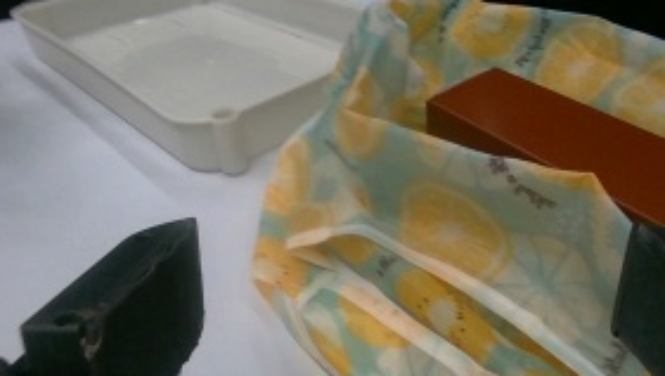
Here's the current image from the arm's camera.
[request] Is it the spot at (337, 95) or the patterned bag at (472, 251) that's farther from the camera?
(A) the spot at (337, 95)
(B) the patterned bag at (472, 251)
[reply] A
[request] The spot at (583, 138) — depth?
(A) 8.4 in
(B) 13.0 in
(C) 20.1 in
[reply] A
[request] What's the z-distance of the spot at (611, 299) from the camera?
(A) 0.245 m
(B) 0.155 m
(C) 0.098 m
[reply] B
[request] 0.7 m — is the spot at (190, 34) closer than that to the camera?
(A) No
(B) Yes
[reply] B
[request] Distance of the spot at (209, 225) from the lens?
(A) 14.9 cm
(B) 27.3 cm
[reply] B
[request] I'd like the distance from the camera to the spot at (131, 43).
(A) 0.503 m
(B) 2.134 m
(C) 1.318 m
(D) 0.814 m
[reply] A
